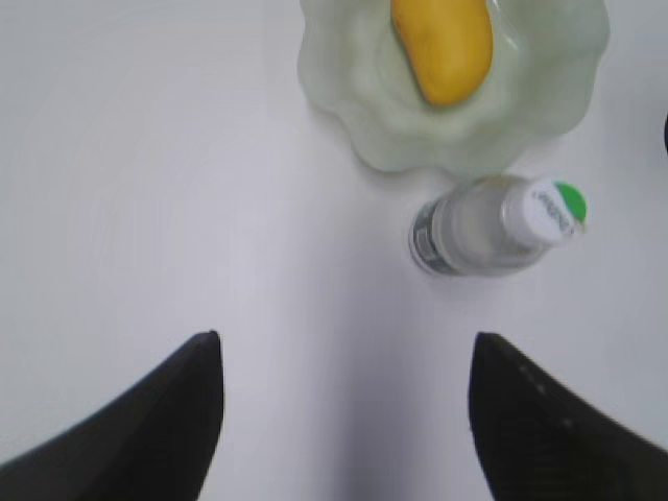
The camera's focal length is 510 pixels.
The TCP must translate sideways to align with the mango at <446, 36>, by 7.0cm to the right.
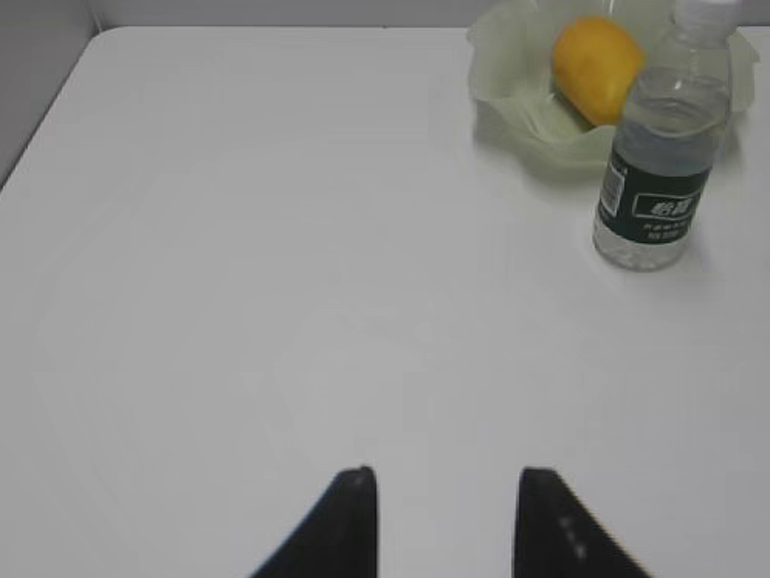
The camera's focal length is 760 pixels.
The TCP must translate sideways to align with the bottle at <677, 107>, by 12.5cm to the right.
